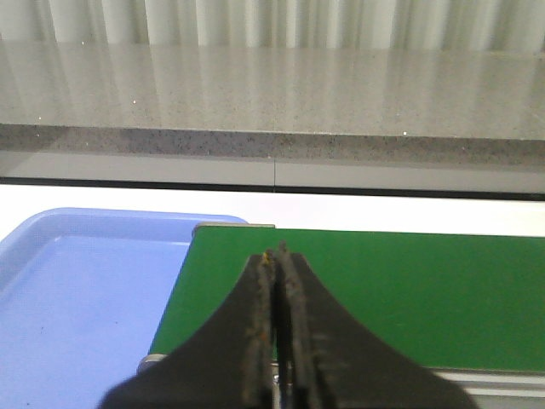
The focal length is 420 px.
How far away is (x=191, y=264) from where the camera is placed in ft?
1.134

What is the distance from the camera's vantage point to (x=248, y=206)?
1.807ft

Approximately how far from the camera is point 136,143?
1.815ft

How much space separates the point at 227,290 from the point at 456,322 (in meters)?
0.168

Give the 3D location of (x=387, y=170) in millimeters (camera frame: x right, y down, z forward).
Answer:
(155, -20, 566)

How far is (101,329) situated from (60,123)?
0.308m

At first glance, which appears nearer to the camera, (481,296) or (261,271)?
(261,271)

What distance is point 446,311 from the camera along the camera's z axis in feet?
1.013

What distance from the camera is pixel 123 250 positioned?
45.9 centimetres

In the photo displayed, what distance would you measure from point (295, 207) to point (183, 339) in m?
0.294

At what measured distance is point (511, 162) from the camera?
559 millimetres

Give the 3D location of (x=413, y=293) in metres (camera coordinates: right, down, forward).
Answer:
(0.108, 0.083, 0.324)

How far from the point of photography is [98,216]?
1.531 ft

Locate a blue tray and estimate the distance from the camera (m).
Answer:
[76,290], 0.404 m

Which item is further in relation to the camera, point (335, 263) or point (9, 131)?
point (9, 131)

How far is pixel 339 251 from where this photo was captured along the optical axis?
36.8cm

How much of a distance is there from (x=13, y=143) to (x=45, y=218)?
0.536ft
